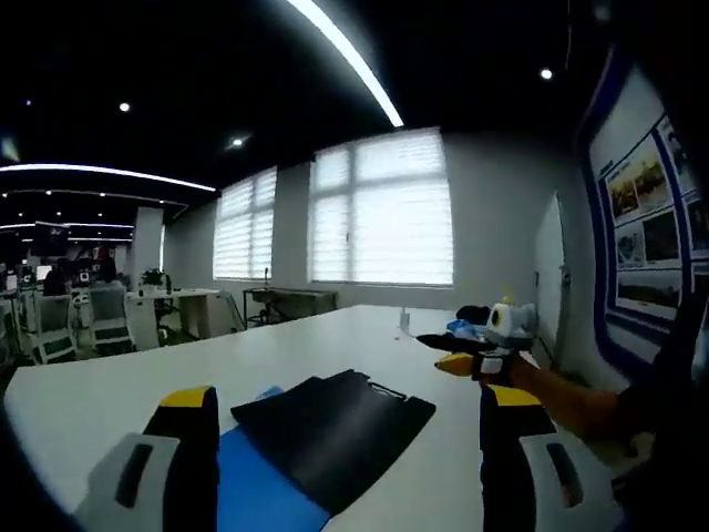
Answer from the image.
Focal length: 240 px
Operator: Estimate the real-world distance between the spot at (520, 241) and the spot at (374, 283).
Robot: 1592 mm
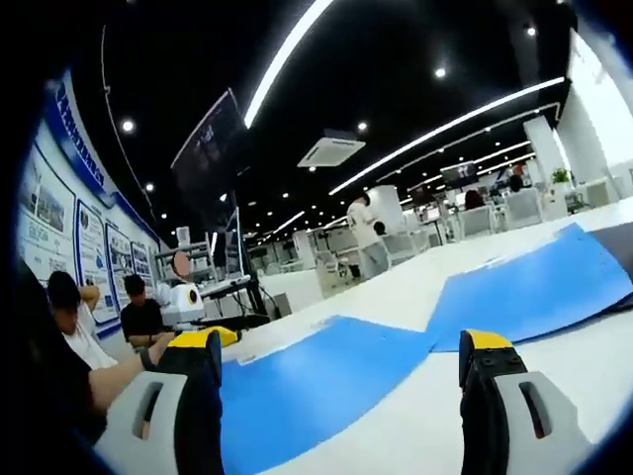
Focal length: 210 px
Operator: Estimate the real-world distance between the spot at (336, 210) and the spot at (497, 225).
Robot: 3783 mm
